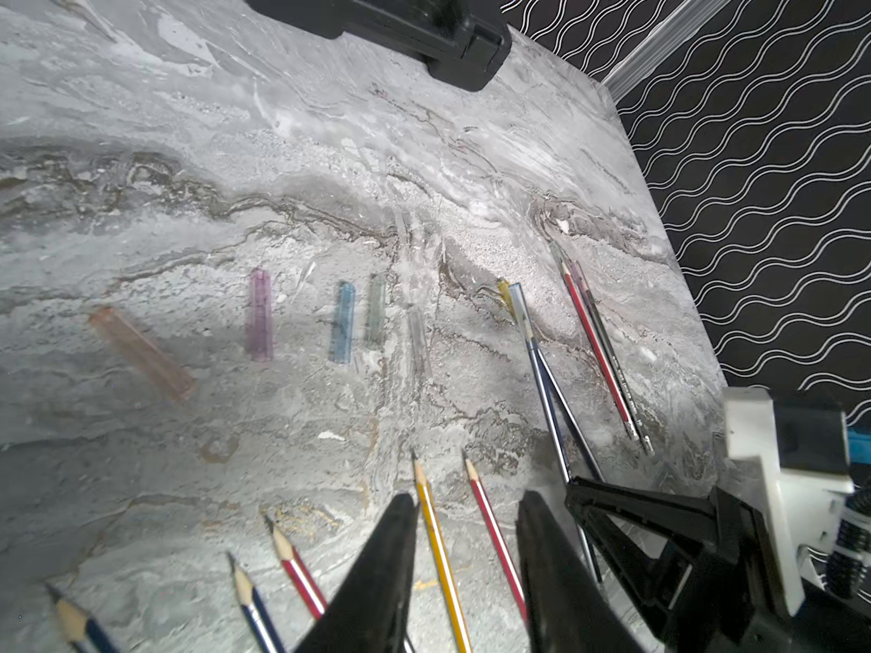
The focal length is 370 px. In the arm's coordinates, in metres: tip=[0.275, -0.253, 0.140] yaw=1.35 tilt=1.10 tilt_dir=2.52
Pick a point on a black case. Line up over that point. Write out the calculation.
Black case: pixel (454, 35)
Spot straight below the gripper: (319, 517)
Error right in the picture ≈ 0.034 m
Error up in the picture ≈ 0.357 m
Picture right, in the arm's axes = (cos(yaw), sin(yaw)) = (cos(1.35), sin(1.35)) = (0.219, 0.976)
Picture up, in the arm's axes = (-sin(yaw), cos(yaw)) = (-0.976, 0.219)
Move = error right × picture right + error up × picture up = 0.034 × (0.219, 0.976) + 0.357 × (-0.976, 0.219) = (-0.341, 0.111) m
New position = tip + move = (0.275, -0.253) + (-0.341, 0.111) = (-0.066, -0.142) m
Distance to move = √((-0.341)² + 0.111²) = 0.359 m
Lined up already (within 0.02 m)? 0.359 ≥ 0.02, so no
